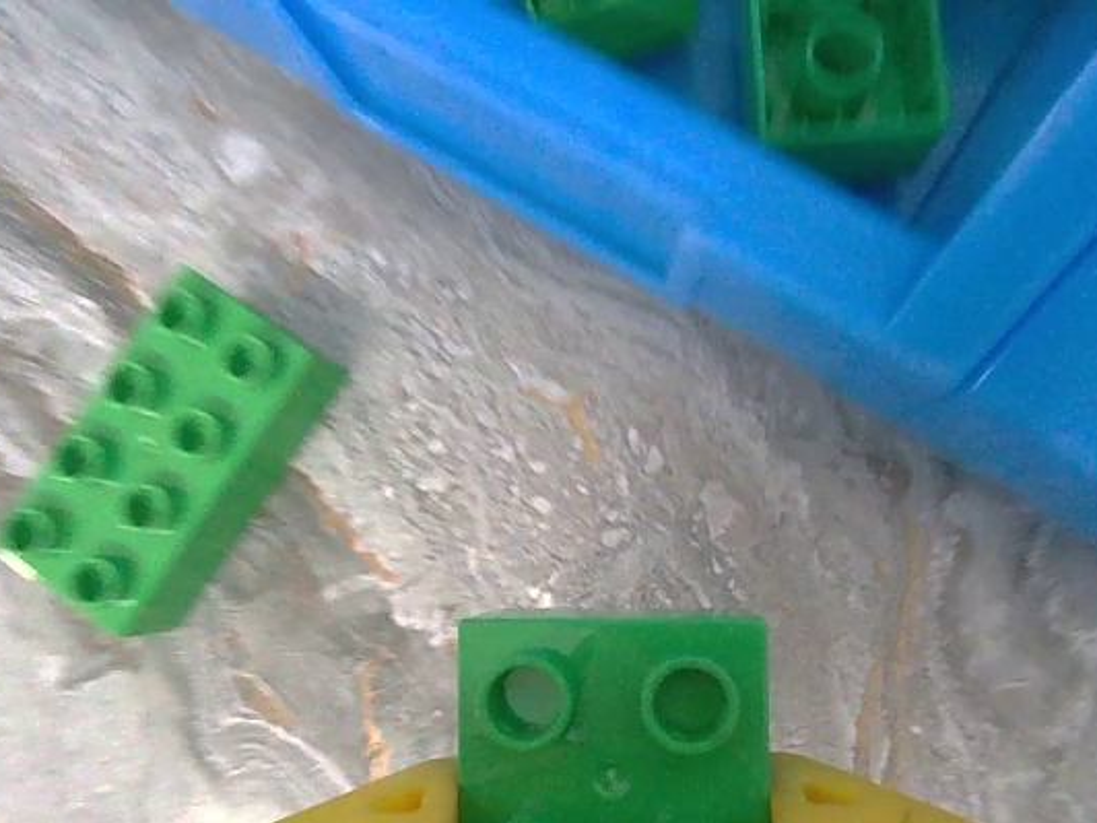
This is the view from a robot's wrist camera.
(1) Give me the width of the green lego at [157, 479], please.
[A] 3 cm
[B] 7 cm
Solution: A
(2) how long is the green lego at [157, 479]
[A] 4 cm
[B] 6 cm
Solution: B
(3) Which lies at a shorter distance from the camera: the green brick at [844, 73] or the blue tray at [900, 289]?
[A] the green brick
[B] the blue tray
Solution: B
